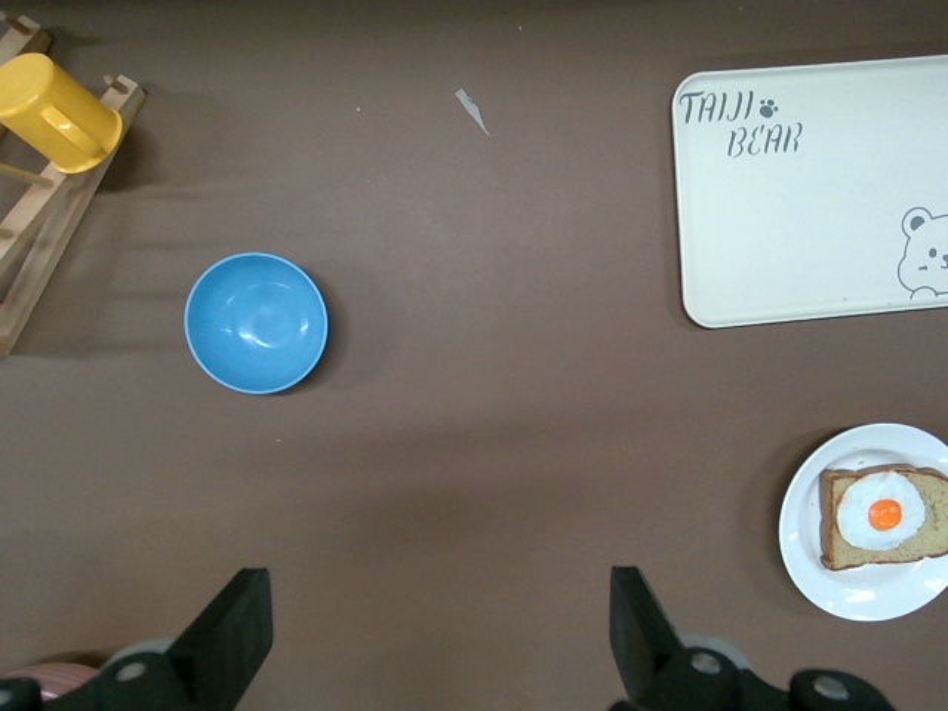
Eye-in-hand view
the blue bowl at (x=255, y=310) est. width	134mm
the round white plate at (x=870, y=593) distance from viewpoint	631mm
the blue bowl at (x=255, y=310) depth estimate	575mm
